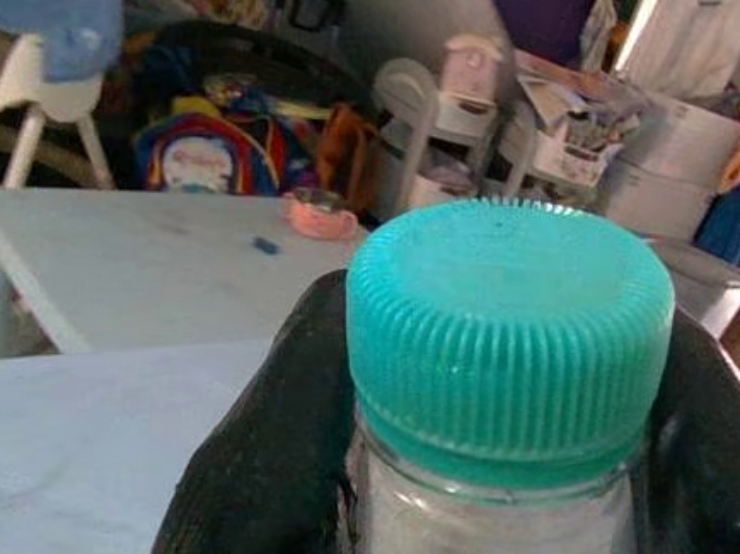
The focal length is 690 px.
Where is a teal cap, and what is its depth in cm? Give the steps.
Location: (510, 323)
Opposite edges: (348, 345), (667, 345)
Span in the image = 667 - 348 = 319 px
Physical span ≈ 3.0 cm
Depth = focal length · physical span / span in the image = 690 · 3.0 / 319 = 6.5 cm
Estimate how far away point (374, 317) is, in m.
0.064
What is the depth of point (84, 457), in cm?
28.8
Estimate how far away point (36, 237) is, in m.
0.975
